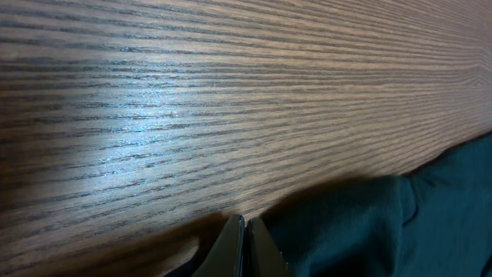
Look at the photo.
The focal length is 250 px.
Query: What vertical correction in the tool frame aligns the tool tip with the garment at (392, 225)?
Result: down 1.6 inches
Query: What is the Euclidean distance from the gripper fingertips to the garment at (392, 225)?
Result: 4.2 inches
